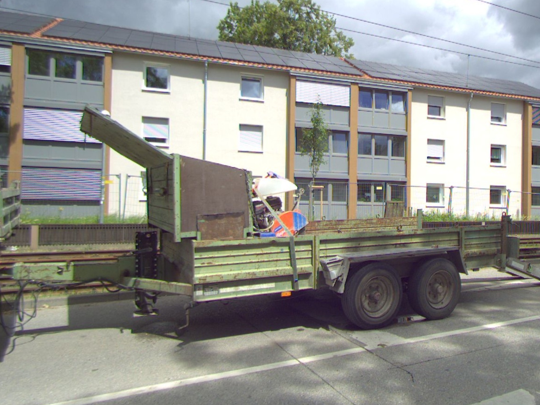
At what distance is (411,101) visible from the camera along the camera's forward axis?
87.1ft

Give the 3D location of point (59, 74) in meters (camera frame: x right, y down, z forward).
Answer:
(-9.42, -5.60, 22.47)

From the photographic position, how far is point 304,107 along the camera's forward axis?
24808 millimetres

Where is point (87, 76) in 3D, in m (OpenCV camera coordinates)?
(-8.94, -5.99, 24.29)

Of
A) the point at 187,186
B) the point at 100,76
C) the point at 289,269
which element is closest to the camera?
the point at 187,186

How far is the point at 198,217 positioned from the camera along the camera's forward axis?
476 centimetres

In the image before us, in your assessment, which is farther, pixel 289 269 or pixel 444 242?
pixel 444 242

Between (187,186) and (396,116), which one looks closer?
(187,186)

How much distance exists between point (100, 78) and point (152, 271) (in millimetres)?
19434

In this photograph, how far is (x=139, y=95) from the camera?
23.4 meters

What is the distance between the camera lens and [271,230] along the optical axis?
20.0ft

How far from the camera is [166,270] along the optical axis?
17.9 feet

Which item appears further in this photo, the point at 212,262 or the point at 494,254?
the point at 494,254

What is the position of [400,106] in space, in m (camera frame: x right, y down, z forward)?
(7.75, -5.50, 26.39)

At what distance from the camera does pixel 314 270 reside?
201 inches

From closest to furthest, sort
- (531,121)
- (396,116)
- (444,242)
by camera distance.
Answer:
1. (444,242)
2. (396,116)
3. (531,121)

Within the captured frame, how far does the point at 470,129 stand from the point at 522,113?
4.16 meters

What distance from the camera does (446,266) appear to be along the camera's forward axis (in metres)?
5.56

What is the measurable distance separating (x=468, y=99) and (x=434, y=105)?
2.17 metres

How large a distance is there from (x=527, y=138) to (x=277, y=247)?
28584 mm

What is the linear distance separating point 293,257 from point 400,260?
151 cm

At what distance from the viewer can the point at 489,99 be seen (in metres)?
27.9

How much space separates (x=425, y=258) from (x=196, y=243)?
283cm
